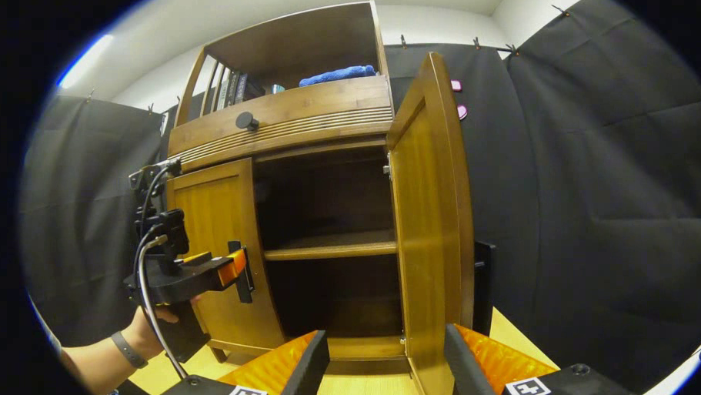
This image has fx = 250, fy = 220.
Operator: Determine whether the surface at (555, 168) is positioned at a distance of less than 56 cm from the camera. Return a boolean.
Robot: false
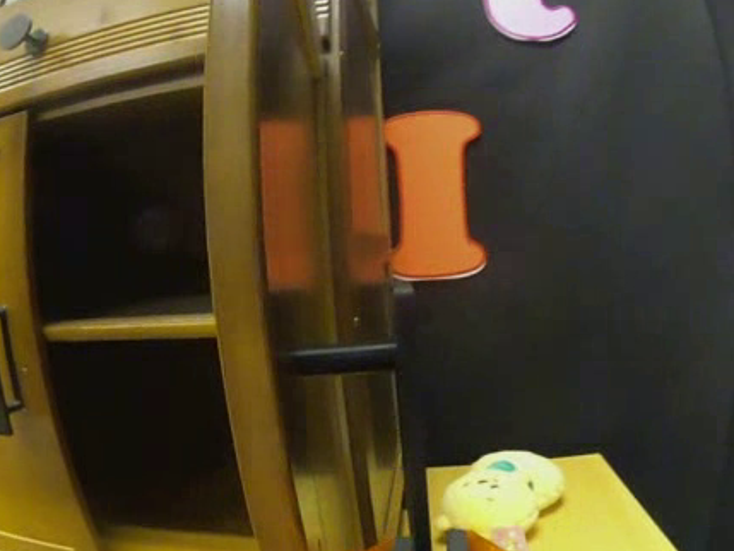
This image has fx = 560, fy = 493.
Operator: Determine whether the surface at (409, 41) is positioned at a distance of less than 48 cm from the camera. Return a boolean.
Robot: false
